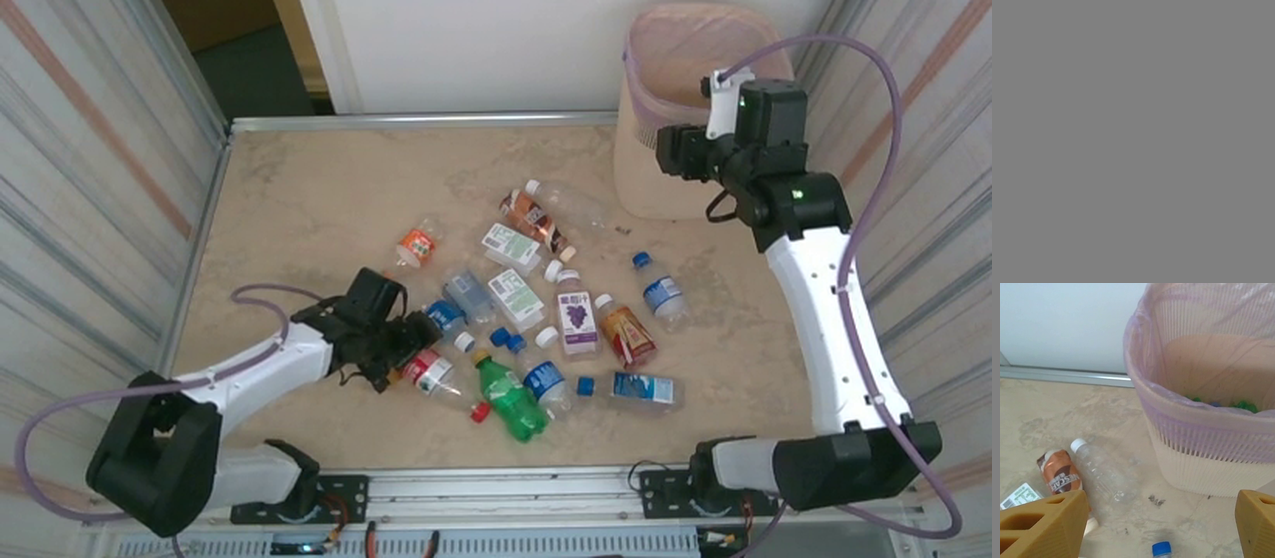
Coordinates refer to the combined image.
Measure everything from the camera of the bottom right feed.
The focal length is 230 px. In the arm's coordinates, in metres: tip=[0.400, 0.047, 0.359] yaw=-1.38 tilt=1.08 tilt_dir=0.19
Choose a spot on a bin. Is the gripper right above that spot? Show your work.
Bin: pixel (1218, 466)
Where the gripper would land: (1165, 557)
Error right in the picture ≈ 0.066 m
Error up in the picture ≈ 0.081 m
Picture right, in the arm's axes = (cos(yaw), sin(yaw)) = (cos(-1.38), sin(-1.38)) = (0.190, -0.982)
Picture up, in the arm's axes = (-sin(yaw), cos(yaw)) = (0.982, 0.190)
Move = error right × picture right + error up × picture up = 0.066 × (0.190, -0.982) + 0.081 × (0.982, 0.190) = (0.092, -0.049) m
Target = tip + move = (0.400, 0.047) + (0.092, -0.049) = (0.492, -0.002) m
Length of the move = √(0.092² + (-0.049)²) = 0.104 m
Lined up (within 0.02 m)? 0.104 ≥ 0.02, so no
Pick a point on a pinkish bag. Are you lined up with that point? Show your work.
Pinkish bag: pixel (1150, 406)
Where the gripper would land: (1165, 557)
Error right in the picture ≈ -0.011 m
Error up in the picture ≈ 0.101 m
Picture right, in the arm's axes = (cos(yaw), sin(yaw)) = (cos(-1.38), sin(-1.38)) = (0.190, -0.982)
Picture up, in the arm's axes = (-sin(yaw), cos(yaw)) = (0.982, 0.190)
Move = error right × picture right + error up × picture up = -0.011 × (0.190, -0.982) + 0.101 × (0.982, 0.190) = (0.097, 0.030) m
Target = tip + move = (0.400, 0.047) + (0.097, 0.030) = (0.497, 0.077) m
Length of the move = √(0.097² + 0.030²) = 0.102 m
Lined up (within 0.02 m)? 0.102 ≥ 0.02, so no
